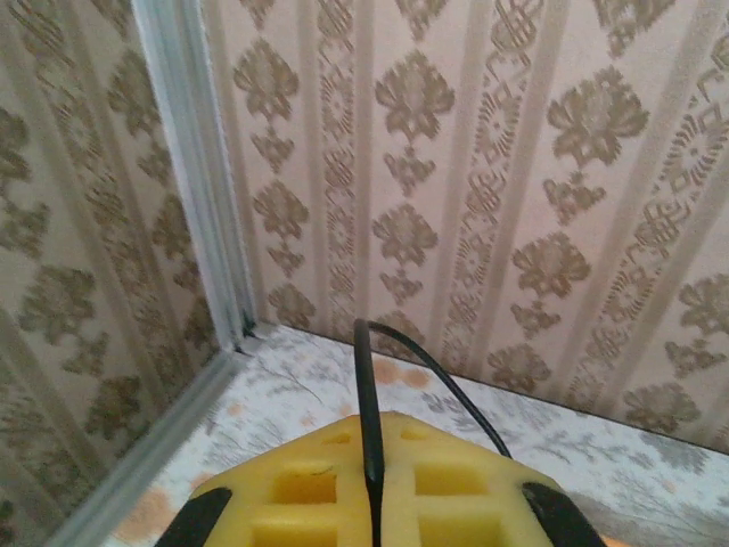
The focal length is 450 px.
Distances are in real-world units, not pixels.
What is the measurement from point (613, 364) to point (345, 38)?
39.5 cm

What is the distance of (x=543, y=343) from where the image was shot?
45.8cm

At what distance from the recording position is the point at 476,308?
18.30 inches

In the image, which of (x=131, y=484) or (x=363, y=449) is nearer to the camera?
(x=363, y=449)

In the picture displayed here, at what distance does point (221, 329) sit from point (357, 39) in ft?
1.278

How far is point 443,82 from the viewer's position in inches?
13.96

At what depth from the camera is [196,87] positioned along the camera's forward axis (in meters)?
0.418

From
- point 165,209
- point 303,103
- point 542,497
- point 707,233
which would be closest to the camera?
point 542,497

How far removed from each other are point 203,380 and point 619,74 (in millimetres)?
514

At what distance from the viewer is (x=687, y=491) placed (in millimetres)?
399

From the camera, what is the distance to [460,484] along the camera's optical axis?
7.2 cm

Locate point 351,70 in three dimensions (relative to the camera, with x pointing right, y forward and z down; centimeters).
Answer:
(-1.4, 37.5, -17.3)

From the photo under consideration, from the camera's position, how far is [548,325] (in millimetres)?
444

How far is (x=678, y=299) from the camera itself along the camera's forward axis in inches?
14.98

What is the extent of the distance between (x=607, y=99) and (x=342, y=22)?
0.698ft

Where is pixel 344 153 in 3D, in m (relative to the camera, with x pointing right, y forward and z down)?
(-0.023, 0.422, -0.115)

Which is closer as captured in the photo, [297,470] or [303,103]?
[297,470]

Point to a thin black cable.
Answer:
(367, 376)
